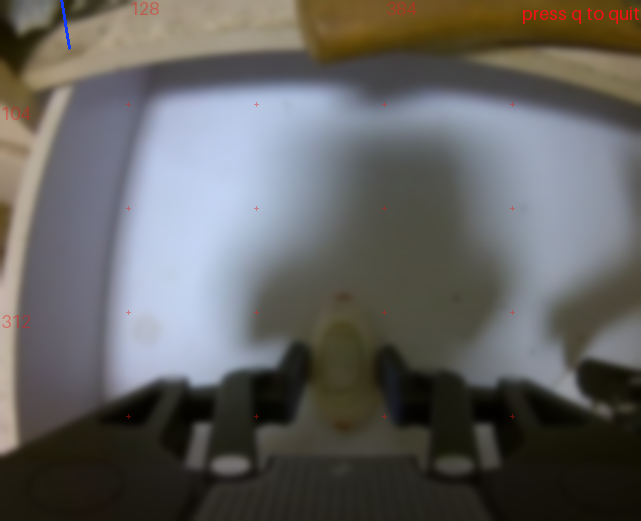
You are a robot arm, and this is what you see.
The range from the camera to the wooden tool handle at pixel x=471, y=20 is 8.7 centimeters.
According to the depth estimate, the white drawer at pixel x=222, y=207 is 18.3 centimeters from the camera.
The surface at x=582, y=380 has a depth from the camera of 13.5 centimeters.
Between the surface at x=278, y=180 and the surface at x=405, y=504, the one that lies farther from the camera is the surface at x=278, y=180.
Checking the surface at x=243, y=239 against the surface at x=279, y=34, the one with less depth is the surface at x=279, y=34.
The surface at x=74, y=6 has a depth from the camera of 11.7 centimeters.
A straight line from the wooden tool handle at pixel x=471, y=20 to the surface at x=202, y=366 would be 17.2 centimeters long.
